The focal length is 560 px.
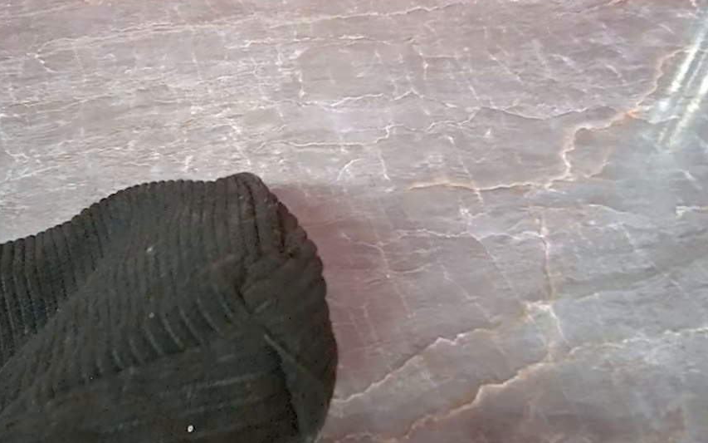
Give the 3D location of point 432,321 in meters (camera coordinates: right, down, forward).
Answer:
(0.030, 0.035, 0.224)

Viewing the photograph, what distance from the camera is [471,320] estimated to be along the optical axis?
0.740 feet

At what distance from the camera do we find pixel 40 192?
10.00 inches

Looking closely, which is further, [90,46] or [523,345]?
[90,46]

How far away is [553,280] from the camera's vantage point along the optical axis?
240mm

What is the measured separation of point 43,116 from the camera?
0.287m

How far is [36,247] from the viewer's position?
8.54 inches

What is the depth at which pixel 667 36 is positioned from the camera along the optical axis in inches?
14.24

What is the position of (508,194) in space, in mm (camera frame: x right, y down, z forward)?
(72, -13, 269)

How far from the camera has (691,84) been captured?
0.330 m

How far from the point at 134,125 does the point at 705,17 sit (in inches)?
14.65

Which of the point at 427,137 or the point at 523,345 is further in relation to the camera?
the point at 427,137

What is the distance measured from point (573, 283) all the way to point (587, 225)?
0.034m

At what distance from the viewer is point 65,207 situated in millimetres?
249

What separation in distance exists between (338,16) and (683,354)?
0.853 ft

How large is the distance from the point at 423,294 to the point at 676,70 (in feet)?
0.744

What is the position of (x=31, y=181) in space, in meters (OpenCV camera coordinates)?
(-0.154, -0.018, 0.258)

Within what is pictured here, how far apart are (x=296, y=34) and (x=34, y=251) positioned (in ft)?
0.657

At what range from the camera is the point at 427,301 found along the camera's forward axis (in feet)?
0.755

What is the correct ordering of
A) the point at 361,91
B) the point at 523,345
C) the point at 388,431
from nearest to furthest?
the point at 388,431, the point at 523,345, the point at 361,91

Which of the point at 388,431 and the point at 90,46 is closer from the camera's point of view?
the point at 388,431

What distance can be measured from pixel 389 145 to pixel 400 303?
0.088 m

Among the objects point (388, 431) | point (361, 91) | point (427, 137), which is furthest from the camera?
point (361, 91)
